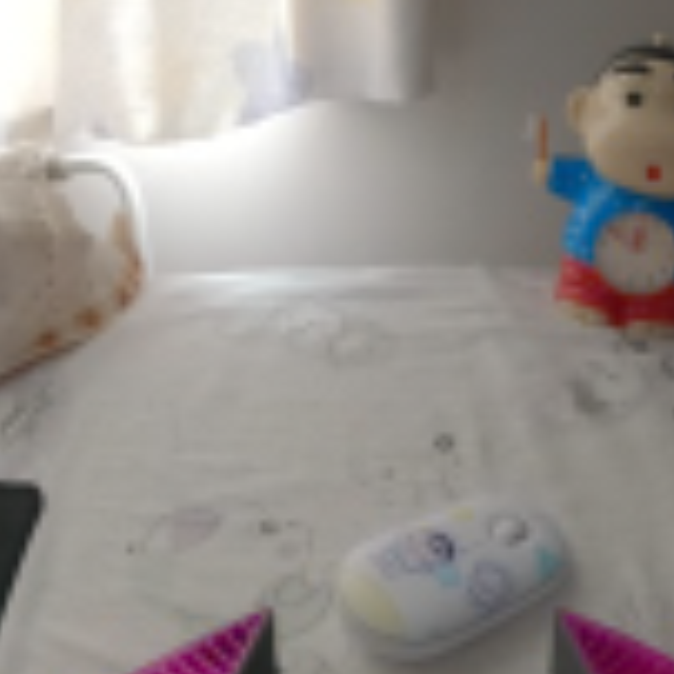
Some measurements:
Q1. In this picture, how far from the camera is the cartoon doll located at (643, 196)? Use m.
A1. 0.363 meters.

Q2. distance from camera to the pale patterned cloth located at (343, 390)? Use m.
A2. Roughly 0.361 meters.

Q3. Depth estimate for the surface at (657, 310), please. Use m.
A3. Around 0.402 meters.

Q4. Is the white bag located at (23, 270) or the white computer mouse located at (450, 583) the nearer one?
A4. I'd say the white computer mouse.

